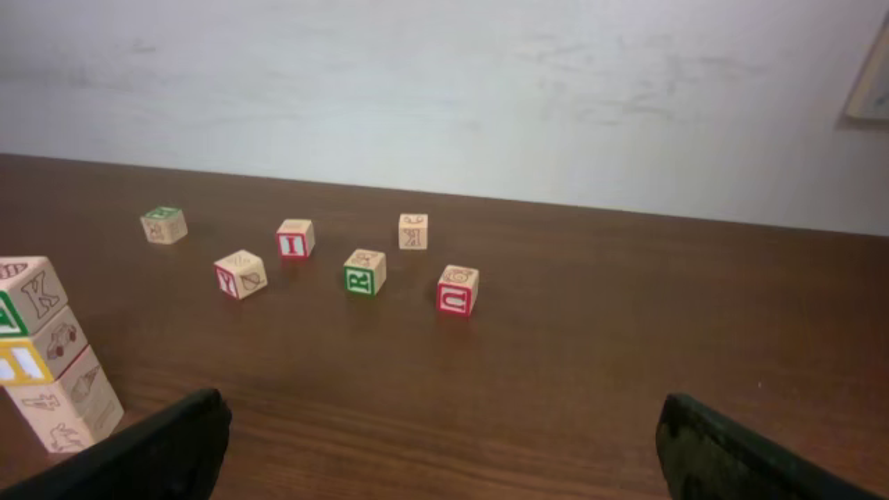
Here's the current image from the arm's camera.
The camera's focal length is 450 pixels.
claw tip to the plain-looking pale block @ (242, 278) distance (centimetres) = 35
